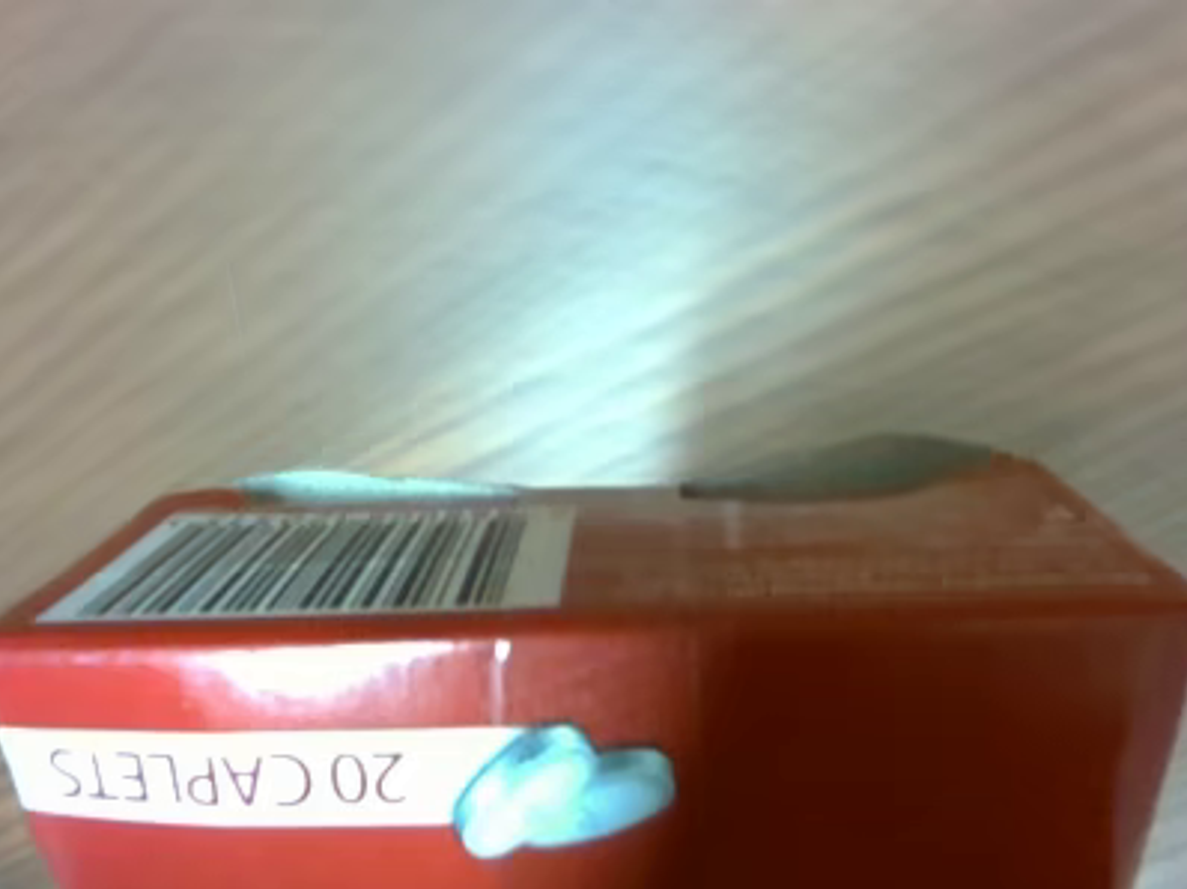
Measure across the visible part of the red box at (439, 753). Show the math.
Real size ≈ 6.3 cm
Endpoints: (7, 752), (1167, 756)
Apparent size = √((1167 − 7)² + (756 − 752)²) = 1160 px
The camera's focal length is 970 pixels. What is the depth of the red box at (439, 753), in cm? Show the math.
Depth = focal length × real size / apparent size = 970 × 6.3 / 1160 = 5.3 cm
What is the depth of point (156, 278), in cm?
23.8
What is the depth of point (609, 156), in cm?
21.5
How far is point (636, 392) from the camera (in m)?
0.226
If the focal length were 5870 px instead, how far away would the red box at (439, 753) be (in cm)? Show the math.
Depth = focal length × real size / apparent size = 5870 × 6.3 / 1160 = 31.9 cm
